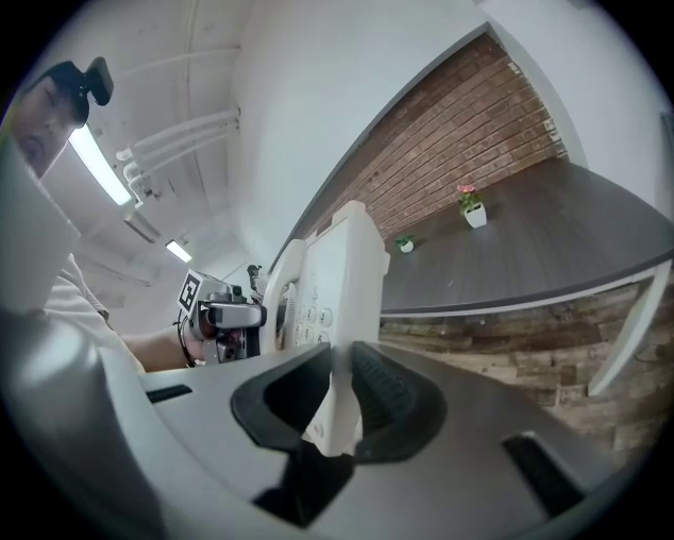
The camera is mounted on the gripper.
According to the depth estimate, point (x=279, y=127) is 103.1 cm from the camera.
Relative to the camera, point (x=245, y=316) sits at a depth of 16.6 cm.
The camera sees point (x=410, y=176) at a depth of 87.5 cm.
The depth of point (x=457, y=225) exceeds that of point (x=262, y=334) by 40.1 cm.
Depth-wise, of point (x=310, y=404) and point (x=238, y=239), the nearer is point (x=310, y=404).
